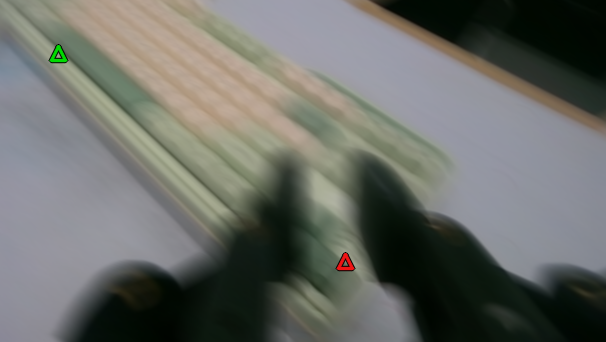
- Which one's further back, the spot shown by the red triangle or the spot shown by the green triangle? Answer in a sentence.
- It's the spot shown by the green triangle.
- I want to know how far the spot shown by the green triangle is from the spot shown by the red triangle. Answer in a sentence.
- That's roughly 25.1 centimetres.
